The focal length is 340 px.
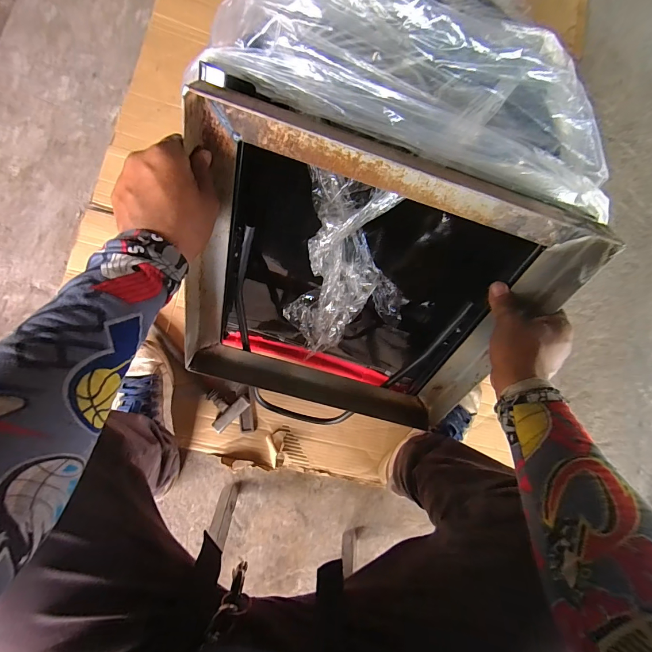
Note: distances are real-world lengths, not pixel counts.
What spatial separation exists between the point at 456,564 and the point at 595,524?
0.136 meters

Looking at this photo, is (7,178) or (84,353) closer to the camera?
(84,353)

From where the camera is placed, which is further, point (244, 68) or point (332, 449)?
point (332, 449)

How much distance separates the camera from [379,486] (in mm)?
714

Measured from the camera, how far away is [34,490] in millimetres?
178

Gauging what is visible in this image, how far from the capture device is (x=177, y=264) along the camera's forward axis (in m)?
0.262

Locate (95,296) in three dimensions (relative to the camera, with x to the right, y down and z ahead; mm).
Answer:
(-150, -19, 222)

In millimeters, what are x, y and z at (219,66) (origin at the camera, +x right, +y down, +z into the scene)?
(-106, -259, 340)

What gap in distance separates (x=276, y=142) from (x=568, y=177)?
0.289m

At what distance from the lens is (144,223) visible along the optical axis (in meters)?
0.258

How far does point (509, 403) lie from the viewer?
1.008 feet

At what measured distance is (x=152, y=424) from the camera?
538mm

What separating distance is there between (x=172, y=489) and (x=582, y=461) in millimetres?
673

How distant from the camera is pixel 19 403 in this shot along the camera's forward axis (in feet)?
0.588

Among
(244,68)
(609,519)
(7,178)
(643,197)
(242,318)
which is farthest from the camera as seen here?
(643,197)

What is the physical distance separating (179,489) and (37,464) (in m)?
0.560

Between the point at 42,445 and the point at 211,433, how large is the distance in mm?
519

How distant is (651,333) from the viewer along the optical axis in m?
0.890

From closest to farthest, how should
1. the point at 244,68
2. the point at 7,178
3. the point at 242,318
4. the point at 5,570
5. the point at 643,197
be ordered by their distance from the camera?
the point at 5,570, the point at 244,68, the point at 242,318, the point at 7,178, the point at 643,197

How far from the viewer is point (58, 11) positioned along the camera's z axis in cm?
73.4

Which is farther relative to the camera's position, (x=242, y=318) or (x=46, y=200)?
(x=46, y=200)

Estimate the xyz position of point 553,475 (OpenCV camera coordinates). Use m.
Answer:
(0.170, 0.111, 0.254)

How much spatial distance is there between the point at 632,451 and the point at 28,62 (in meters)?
1.591
